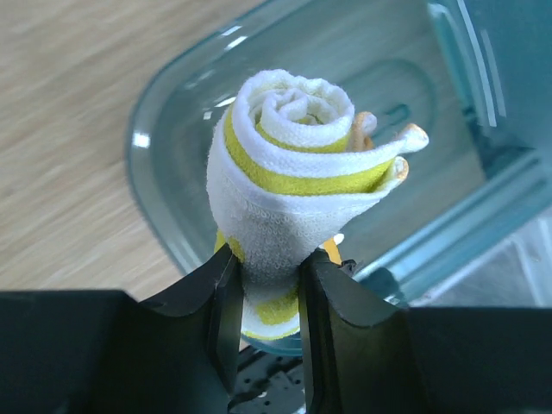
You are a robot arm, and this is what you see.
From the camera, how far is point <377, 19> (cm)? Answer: about 30 centimetres
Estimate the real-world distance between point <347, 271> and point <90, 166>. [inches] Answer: about 10 inches
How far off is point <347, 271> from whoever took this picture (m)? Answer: about 0.34 metres
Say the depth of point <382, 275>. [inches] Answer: about 14 inches
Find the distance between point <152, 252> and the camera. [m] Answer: about 0.30 metres
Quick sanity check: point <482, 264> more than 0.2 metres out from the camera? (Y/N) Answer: Y
